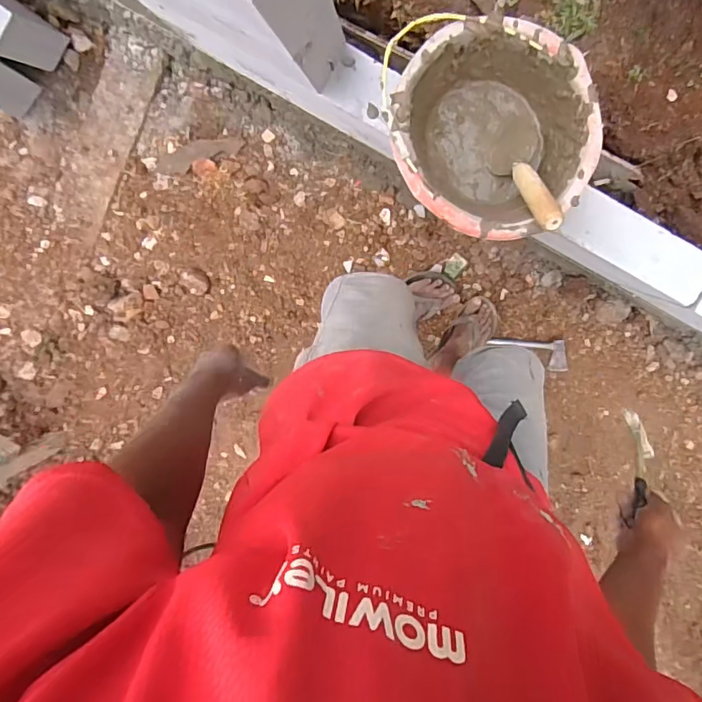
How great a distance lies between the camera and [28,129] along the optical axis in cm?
139.9

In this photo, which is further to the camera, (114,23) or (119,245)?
(119,245)

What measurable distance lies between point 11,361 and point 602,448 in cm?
168.5

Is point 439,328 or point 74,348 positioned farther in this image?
point 74,348

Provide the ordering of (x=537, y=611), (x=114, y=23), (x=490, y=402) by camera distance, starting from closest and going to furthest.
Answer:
(x=537, y=611), (x=490, y=402), (x=114, y=23)

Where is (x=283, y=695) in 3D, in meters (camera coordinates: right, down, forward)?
(-0.017, 0.096, 0.155)

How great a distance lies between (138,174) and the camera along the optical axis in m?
1.421

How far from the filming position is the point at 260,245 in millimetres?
1413

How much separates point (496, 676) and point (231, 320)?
133.4cm

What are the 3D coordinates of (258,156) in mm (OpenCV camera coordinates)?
(-236, -520, 1351)

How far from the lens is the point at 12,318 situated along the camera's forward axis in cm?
157.1

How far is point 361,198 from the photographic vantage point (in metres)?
1.341

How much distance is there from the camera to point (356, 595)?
0.204m

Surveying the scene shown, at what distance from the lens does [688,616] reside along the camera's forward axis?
1332mm

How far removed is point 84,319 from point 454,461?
1.434 metres

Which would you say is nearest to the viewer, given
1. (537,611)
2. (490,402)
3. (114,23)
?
(537,611)

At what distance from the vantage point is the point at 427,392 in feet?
1.826

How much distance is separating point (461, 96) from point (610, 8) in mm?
535

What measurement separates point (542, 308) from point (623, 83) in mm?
582

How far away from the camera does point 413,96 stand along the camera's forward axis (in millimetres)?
663

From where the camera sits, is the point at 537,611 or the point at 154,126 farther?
the point at 154,126

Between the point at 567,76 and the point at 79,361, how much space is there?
4.728 ft

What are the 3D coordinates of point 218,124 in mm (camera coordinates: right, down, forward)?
(-340, -602, 1356)
